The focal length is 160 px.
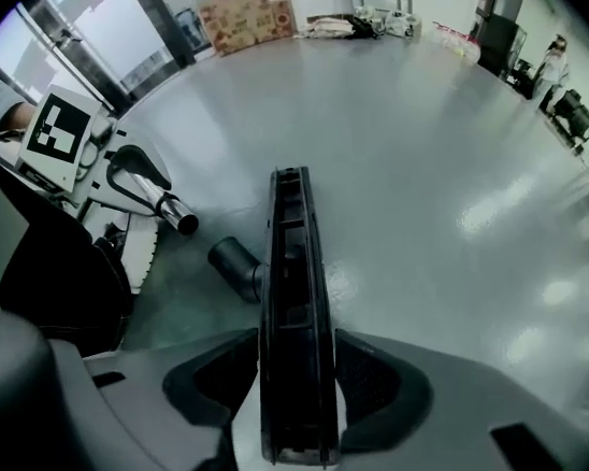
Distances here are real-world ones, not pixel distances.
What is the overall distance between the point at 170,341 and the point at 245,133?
39.7cm

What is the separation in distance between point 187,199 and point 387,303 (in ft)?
1.15

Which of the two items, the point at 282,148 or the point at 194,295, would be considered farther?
the point at 282,148

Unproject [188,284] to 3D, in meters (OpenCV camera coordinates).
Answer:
(-0.151, 0.067, 0.203)

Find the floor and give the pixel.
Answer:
[437,134]

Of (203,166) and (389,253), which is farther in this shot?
(203,166)

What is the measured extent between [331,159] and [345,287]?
0.19 m

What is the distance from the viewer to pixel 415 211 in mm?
191

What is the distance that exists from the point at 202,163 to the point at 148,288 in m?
0.26

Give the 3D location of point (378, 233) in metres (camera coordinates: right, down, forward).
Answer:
(0.104, -0.003, 0.189)

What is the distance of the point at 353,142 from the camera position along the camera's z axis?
25.3 centimetres

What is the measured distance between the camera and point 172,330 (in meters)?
0.18

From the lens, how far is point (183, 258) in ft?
0.72

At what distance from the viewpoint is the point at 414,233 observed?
0.593ft

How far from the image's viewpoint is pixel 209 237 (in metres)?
0.23

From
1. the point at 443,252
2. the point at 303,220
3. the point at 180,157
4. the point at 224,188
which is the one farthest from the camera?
the point at 180,157

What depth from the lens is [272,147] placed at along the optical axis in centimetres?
27.9

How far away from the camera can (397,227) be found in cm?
18.8
